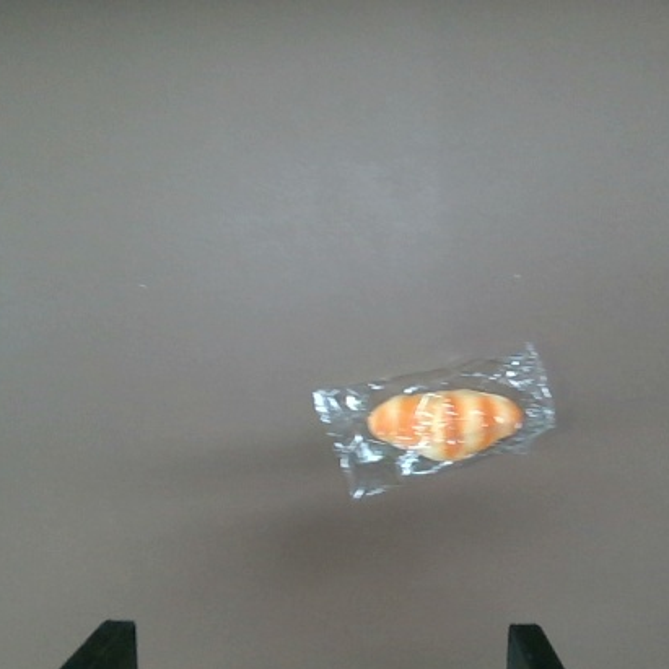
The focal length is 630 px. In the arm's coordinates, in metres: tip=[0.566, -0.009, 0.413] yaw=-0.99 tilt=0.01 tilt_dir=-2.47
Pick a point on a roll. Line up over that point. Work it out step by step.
Roll: pixel (443, 420)
Where the gripper would land: (347, 376)
Gap right in the image ≈ 0.083 m
Gap up in the image ≈ -0.036 m
Image right, in the arm's axes = (cos(yaw), sin(yaw)) = (cos(-0.99), sin(-0.99)) = (0.549, -0.836)
Image up, in the arm's axes = (-sin(yaw), cos(yaw)) = (0.836, 0.549)
Move = gap right * image right + gap up * image up = 0.083 * (0.549, -0.836) + (-0.036) * (0.836, 0.549) = (0.015, -0.089) m
Target = tip + move = (0.566, -0.009) + (0.015, -0.089) = (0.581, -0.098) m
Distance to move = sqrt(0.015^2 + (-0.089)^2) = 0.090 m
Lined up before moving (within 0.02 m)? 0.090 >= 0.02, so no
